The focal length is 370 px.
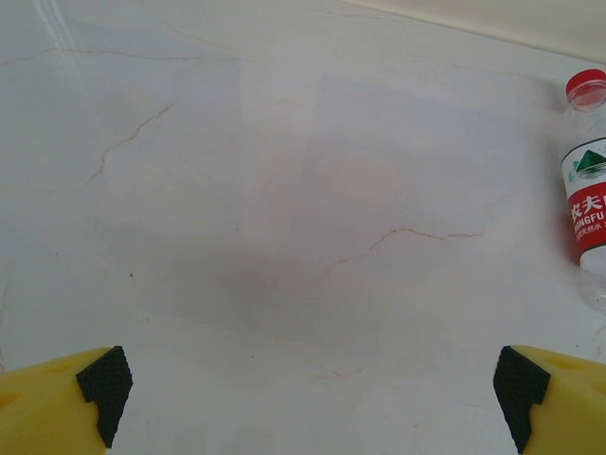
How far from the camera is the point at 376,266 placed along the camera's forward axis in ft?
0.85

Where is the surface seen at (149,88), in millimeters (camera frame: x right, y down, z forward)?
(-132, -118, 317)

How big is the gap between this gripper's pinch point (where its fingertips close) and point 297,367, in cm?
13.4

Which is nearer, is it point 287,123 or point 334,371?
point 334,371

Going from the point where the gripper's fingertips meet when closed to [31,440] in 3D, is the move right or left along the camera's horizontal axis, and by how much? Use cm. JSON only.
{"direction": "left", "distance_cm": 4.9}

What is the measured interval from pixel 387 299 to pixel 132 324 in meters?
0.16

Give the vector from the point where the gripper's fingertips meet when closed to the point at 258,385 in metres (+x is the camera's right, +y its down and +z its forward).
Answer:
(-0.027, 0.055, 0.117)

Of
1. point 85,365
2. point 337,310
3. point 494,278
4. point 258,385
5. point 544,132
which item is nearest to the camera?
point 85,365

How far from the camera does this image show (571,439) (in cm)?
6.7

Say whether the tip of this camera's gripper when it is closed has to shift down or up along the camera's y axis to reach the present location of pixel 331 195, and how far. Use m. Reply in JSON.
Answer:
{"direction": "up", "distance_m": 0.059}

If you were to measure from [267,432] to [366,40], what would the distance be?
376 millimetres

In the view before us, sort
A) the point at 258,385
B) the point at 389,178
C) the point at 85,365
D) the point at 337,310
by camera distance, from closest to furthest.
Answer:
the point at 85,365
the point at 258,385
the point at 337,310
the point at 389,178

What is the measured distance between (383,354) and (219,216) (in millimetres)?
142

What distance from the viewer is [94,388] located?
0.267 feet

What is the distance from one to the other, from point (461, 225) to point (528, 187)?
8.4 cm

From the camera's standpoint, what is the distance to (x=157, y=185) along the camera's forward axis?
0.27m

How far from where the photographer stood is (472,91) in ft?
1.23

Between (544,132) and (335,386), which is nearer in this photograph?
(335,386)

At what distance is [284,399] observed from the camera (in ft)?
0.69

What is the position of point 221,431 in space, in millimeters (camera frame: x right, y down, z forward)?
(-44, 109, 197)

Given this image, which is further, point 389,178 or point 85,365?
point 389,178

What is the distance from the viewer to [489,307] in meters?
0.25

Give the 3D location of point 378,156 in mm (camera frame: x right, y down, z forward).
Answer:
(62, -58, 311)

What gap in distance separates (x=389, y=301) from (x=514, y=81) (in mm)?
300

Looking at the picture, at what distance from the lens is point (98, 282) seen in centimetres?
22.8

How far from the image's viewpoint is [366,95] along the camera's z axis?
1.146 feet

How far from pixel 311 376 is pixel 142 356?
98 mm
